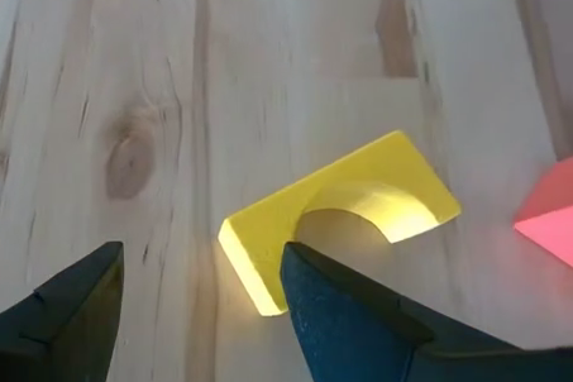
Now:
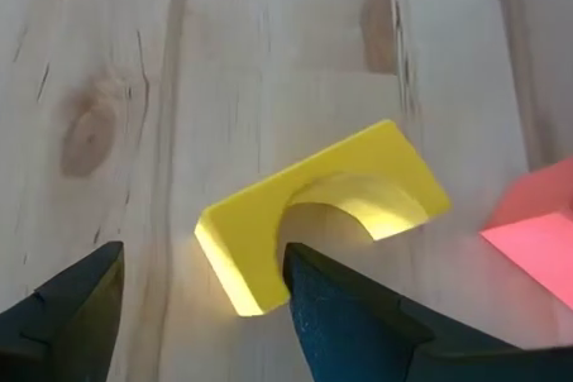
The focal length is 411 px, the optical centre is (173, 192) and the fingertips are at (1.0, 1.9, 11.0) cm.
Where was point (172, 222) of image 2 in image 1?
[212, 234]
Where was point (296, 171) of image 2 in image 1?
[311, 181]
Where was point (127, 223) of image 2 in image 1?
[172, 238]
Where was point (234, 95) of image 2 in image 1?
[262, 111]
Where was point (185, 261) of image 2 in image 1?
[222, 268]
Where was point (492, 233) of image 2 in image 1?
[523, 225]
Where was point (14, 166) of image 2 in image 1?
[65, 193]
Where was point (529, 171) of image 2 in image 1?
[557, 161]
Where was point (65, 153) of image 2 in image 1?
[109, 178]
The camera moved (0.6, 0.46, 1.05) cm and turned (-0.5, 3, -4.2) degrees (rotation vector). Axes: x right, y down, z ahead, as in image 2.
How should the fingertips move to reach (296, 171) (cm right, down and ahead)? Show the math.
Match in image 1: (311, 181)
Lens distortion: small
Corrected for the turn = (311, 181) rotated by (0.5, -3, 4.2) degrees = (288, 187)
Shift in y = 187 - 171 = 16 px
Pixels from centre = 187 - 192 = -5 px
Depth = (focal length * move down - pixels from centre * move ahead) / shift = (411 * 0.46 - (-5) * 1.05) / 16 = (189.06 - (-5.25)) / 16 = 194.31 / 16 = 12.1 cm
Right of the camera = (x - centre x) * depth / focal length = (296 - 173) * 12.1 / 411 = 3.6 cm
Down from the camera = (y - centre y) * depth / focal length = (171 - 192) * 12.1 / 411 = -0.6 cm
Offset = (right, down, depth) - fingertips = (3.6, -0.6, 12.1) - (1.0, 1.9, 11.0) = (2.6, -2.5, 1.1) cm
Would closing now pinch that exact spot? no
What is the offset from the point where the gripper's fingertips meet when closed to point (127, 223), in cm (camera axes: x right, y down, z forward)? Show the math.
Match in image 1: (172, 238)
Lens distortion: small
Corrected for the turn = (172, 238) rotated by (0.5, -3, 4.2) degrees = (147, 233)
Shift in x = 147 - 127 = 20 px
Pixels from centre = 147 - 173 = -26 px
Depth = (focal length * move right - pixels from centre * move ahead) / shift = (411 * 0.6 - (-26) * 1.05) / 20 = (246.6 - (-27.3)) / 20 = 273.9 / 20 = 13.7 cm
Right of the camera = (x - centre x) * depth / focal length = (127 - 173) * 13.7 / 411 = -1.5 cm
Down from the camera = (y - centre y) * depth / focal length = (223 - 192) * 13.7 / 411 = 1.0 cm
Offset = (right, down, depth) - fingertips = (-1.5, 1.0, 13.7) - (1.0, 1.9, 11.0) = (-2.5, -0.9, 2.7) cm
Would closing now pinch that exact spot? no
